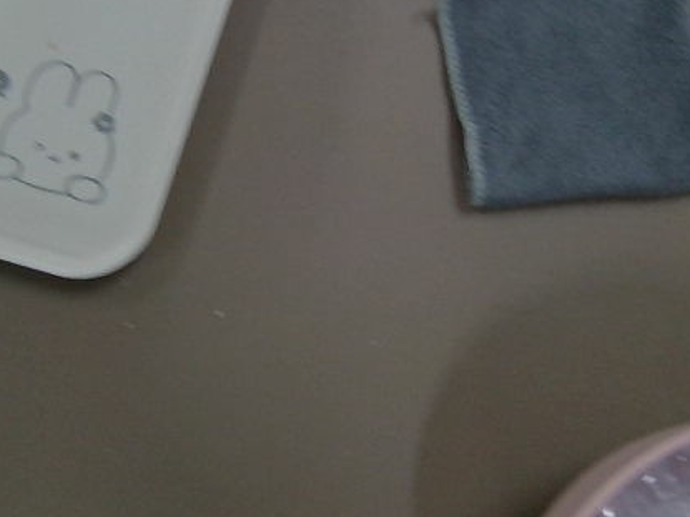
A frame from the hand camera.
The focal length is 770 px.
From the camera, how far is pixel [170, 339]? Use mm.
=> 358 mm
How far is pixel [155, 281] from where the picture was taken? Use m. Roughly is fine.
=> 0.36 m
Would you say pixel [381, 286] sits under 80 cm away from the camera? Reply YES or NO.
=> YES
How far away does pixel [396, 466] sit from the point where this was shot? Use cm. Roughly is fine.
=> 36 cm
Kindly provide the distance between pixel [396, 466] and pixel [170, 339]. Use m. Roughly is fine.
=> 0.12 m
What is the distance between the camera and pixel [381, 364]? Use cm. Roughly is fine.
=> 37 cm
